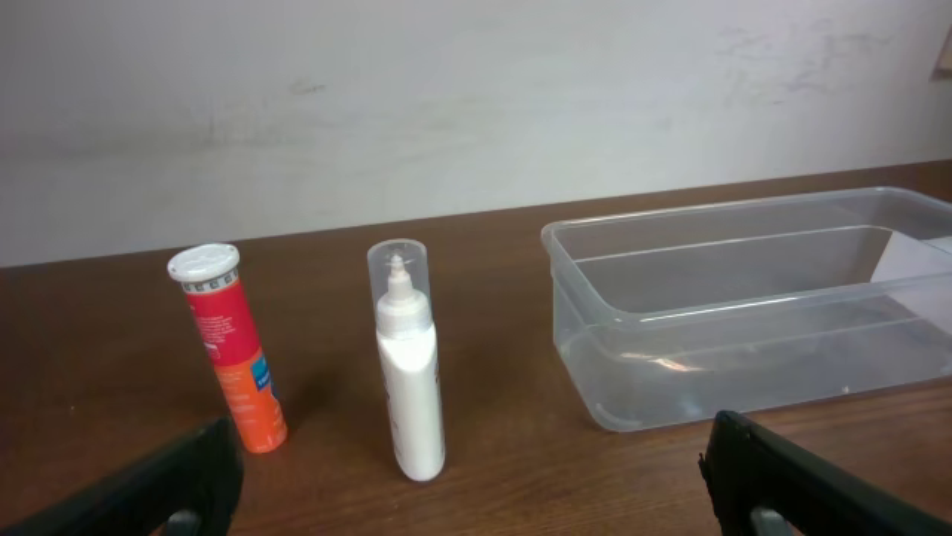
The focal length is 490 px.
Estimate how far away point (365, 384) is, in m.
0.366
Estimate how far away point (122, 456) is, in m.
0.317
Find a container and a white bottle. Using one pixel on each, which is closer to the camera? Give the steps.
Container: at (745, 305), depth ≈ 26.7 cm
White bottle: at (405, 319), depth ≈ 23.9 cm
Depths: 23.9 < 26.7
Closer to the camera: white bottle
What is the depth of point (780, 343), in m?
0.291
